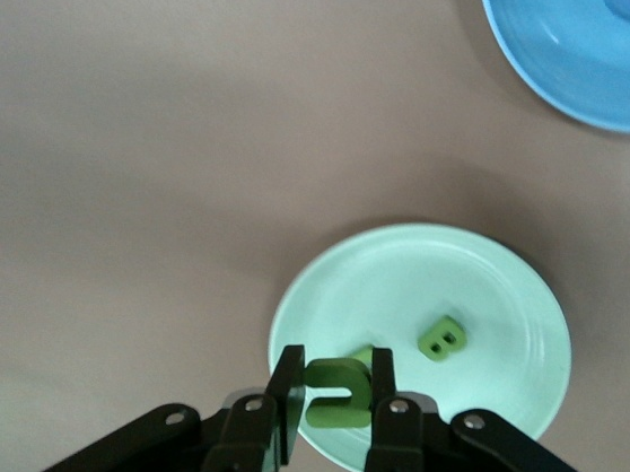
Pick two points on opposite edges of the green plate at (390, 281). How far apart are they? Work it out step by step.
Real size ~ 18.6 cm
Edges: (297, 278), (570, 359)
Size in the image = sqrt((570 - 297)**2 + (359 - 278)**2) = 285 px
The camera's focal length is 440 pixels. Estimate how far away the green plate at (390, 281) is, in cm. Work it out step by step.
Depth = focal length * real size / size in the image = 440 * 18.6 / 285 = 28.7 cm
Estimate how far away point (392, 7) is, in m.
0.256
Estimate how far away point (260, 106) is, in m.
0.277
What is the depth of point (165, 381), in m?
0.337
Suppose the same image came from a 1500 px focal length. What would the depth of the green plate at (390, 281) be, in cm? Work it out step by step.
Depth = focal length * real size / size in the image = 1500 * 18.6 / 285 = 97.9 cm
